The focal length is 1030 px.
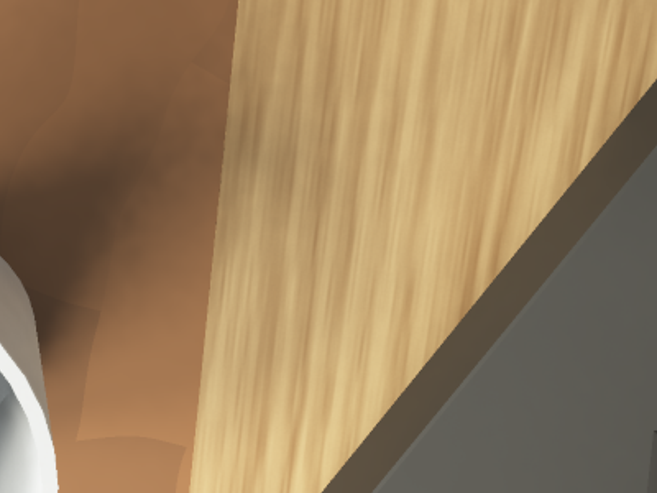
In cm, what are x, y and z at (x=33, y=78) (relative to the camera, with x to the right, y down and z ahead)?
(-7.4, -4.3, 25.3)

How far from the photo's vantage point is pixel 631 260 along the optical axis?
264 mm

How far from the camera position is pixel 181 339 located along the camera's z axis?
0.277 m

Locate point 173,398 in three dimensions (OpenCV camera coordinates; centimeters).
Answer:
(-4.2, 4.2, 28.1)

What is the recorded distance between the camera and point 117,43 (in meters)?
0.255

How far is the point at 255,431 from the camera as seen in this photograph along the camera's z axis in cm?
28.6

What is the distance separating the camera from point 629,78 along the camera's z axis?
279 millimetres

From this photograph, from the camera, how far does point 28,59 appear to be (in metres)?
0.252

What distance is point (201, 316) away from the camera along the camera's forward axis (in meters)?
0.276

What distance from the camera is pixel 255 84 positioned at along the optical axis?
26.3 centimetres

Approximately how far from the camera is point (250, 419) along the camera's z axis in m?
0.285
